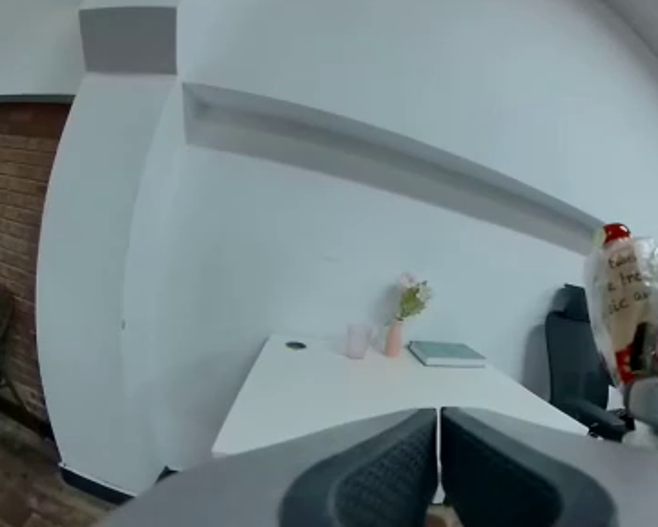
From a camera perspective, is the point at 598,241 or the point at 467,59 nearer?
the point at 598,241

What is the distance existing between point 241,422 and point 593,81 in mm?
1881

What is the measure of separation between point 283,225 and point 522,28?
1.305 m

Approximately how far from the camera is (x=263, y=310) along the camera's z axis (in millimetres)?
987

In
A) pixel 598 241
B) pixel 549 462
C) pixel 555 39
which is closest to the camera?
pixel 549 462

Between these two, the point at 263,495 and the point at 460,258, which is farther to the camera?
the point at 460,258

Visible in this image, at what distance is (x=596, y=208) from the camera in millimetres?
823

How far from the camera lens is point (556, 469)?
4.5 cm

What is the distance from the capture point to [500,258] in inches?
38.65

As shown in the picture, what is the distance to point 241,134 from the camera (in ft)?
3.132

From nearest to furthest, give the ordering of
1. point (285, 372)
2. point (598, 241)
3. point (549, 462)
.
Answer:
point (549, 462)
point (598, 241)
point (285, 372)

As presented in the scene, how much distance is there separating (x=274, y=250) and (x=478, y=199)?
0.797 metres

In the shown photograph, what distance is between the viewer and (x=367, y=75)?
2.594 feet

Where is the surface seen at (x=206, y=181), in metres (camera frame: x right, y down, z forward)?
(-0.428, -0.274, 0.963)

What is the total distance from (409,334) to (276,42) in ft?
3.643

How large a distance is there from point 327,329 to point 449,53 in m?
1.093

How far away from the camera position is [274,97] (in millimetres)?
796

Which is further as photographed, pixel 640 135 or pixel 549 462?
pixel 640 135

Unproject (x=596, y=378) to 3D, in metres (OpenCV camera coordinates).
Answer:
(1.232, 0.584, 0.835)

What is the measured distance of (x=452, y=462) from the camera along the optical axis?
0.267 ft

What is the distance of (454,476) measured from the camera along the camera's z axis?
0.079 meters

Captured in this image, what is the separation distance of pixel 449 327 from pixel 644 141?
1.635 m

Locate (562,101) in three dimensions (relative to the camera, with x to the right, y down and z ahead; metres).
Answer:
(0.942, -0.744, 0.795)
